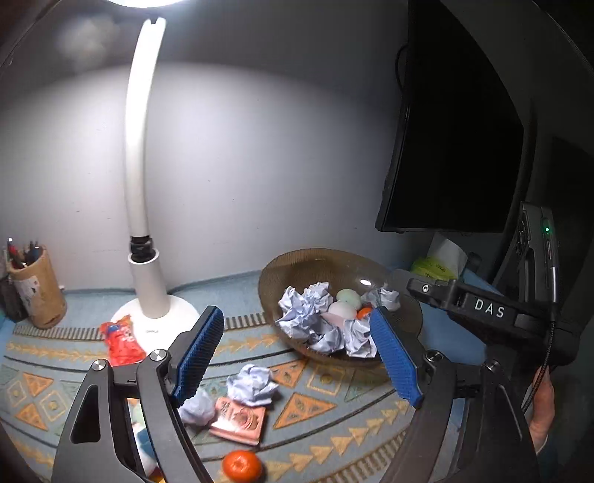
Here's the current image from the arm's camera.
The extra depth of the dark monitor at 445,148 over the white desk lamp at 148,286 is 6.1 cm.
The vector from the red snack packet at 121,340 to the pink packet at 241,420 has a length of 18.0 cm.
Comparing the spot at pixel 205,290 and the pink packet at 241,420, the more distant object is the spot at pixel 205,290.
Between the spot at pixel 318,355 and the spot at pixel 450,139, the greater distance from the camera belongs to the spot at pixel 450,139.
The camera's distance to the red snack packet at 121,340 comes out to 21.3 cm.
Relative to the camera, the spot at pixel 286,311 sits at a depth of 29.3 cm.
